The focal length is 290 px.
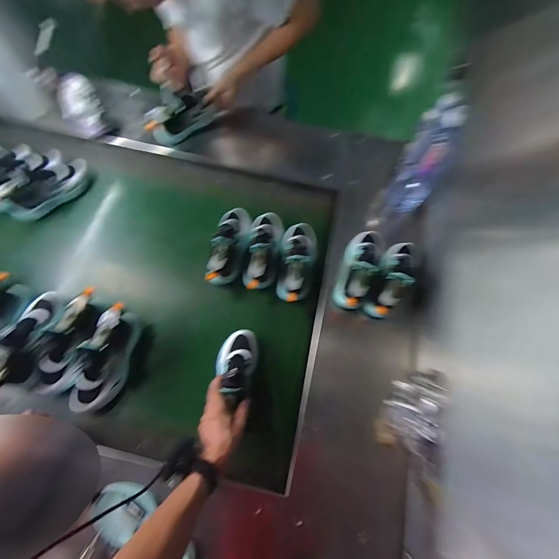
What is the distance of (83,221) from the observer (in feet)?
2.80

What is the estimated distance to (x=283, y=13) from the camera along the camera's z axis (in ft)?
2.32

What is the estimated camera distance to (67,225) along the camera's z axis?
81.3 cm

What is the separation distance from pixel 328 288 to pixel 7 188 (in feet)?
2.78

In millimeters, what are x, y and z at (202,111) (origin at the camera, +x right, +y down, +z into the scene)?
(-236, -513, 873)

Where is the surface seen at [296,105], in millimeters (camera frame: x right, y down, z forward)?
(61, -631, 1033)

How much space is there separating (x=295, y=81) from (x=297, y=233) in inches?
22.62

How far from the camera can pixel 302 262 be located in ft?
2.30

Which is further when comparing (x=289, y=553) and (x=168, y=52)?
(x=168, y=52)

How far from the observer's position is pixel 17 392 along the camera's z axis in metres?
0.63

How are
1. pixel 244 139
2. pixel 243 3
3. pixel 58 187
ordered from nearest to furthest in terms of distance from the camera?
pixel 243 3, pixel 58 187, pixel 244 139

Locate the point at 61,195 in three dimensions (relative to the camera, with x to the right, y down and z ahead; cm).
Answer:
(-59.5, -22.8, 77.9)

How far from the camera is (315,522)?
57.8 cm

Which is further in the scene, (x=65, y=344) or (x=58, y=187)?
(x=58, y=187)

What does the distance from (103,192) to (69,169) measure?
0.10 m

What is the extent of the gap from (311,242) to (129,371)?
549 millimetres

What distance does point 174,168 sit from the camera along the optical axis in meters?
0.87

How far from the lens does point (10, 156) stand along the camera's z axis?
29.45 inches

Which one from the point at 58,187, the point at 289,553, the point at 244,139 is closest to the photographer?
the point at 289,553

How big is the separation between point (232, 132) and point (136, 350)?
2.544 ft

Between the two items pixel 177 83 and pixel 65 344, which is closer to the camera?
pixel 65 344

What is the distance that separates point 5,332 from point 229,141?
83.8 centimetres

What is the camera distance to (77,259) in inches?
33.41
